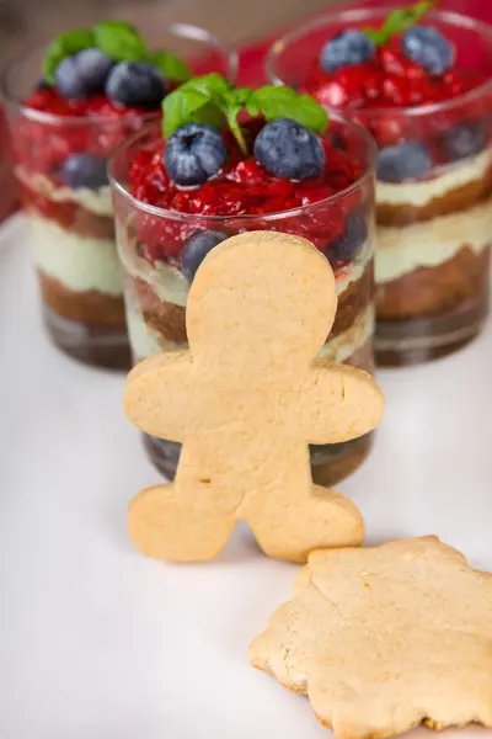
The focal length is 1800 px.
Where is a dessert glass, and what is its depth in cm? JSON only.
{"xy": [171, 286], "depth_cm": 46.3}
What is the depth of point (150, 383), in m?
0.446
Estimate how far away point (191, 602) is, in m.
0.461
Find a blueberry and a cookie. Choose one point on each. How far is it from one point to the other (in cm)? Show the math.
Blueberry: pixel (289, 150), depth: about 45.2 cm
Cookie: pixel (250, 407), depth: about 44.7 cm
Gap across the image: about 6.5 cm
Depth gap = 45.2 - 44.7 = 0.5 cm
Distance = sqrt(gap across the image^2 + depth gap^2) = sqrt(6.5^2 + 0.5^2) = 6.5 cm
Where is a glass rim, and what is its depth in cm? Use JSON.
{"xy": [240, 217], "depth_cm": 44.2}
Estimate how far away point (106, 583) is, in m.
0.468
